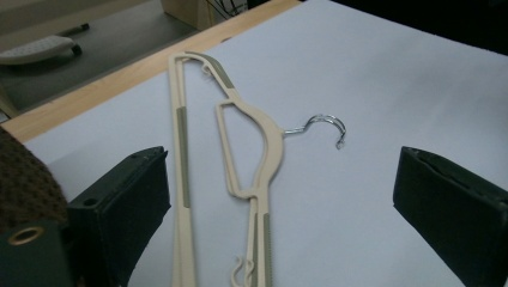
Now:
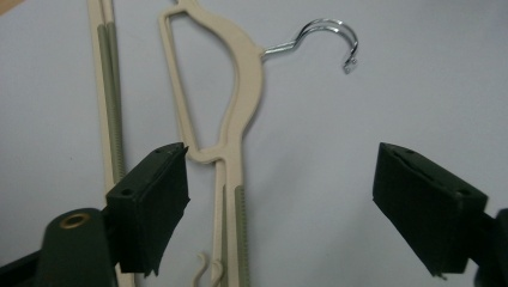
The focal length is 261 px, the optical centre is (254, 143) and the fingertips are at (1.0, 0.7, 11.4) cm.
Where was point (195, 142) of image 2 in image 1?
[238, 185]
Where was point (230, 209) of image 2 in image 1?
[260, 228]
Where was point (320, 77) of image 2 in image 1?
[321, 150]
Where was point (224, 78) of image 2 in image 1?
[257, 146]
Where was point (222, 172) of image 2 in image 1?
[255, 205]
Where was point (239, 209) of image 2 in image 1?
[265, 228]
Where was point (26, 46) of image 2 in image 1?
[128, 118]
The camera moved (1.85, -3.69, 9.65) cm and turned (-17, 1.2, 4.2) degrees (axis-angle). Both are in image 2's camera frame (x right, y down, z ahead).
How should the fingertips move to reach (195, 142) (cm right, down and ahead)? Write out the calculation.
Match in image 1: (238, 185)
Lens distortion: small
Corrected for the turn = (238, 185) rotated by (17, -1.2, -4.2) degrees = (233, 108)
Shift in x = 233 - 195 = 38 px
Pixels from centre = 233 - 254 = -21 px
Depth = (focal length * move right - pixels from centre * move ahead) / shift = (261 * 1.85 - (-21) * 9.65) / 38 = (482.85 - (-202.65)) / 38 = 685.5 / 38 = 18.0 cm
Right of the camera = (x - centre x) * depth / focal length = (195 - 254) * 18.0 / 261 = -4.1 cm
Down from the camera = (y - centre y) * depth / focal length = (142 - 143) * 18.0 / 261 = -0.1 cm
Offset = (right, down, depth) - fingertips = (-4.1, -0.1, 18.0) - (1.0, 0.7, 11.4) = (-5.1, -0.8, 6.6) cm
Would the fingertips close on that exact spot? no
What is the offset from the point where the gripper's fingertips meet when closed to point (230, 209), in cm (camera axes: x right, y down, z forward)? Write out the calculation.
Match in image 1: (260, 228)
Lens distortion: small
Corrected for the turn = (260, 228) rotated by (17, -1.2, -4.2) degrees = (257, 147)
Shift in y = 147 - 209 = -62 px
Pixels from centre = 147 - 143 = 4 px
Depth = (focal length * move down - pixels from centre * move ahead) / shift = (261 * (-3.69) - 4 * 9.65) / (-62) = (-963.09 - 38.6) / (-62) = -1001.69 / (-62) = 16.2 cm
Right of the camera = (x - centre x) * depth / focal length = (230 - 254) * 16.2 / 261 = -1.5 cm
Down from the camera = (y - centre y) * depth / focal length = (209 - 143) * 16.2 / 261 = 4.1 cm
Offset = (right, down, depth) - fingertips = (-1.5, 4.1, 16.2) - (1.0, 0.7, 11.4) = (-2.5, 3.4, 4.8) cm
Would the fingertips close on that exact spot? no
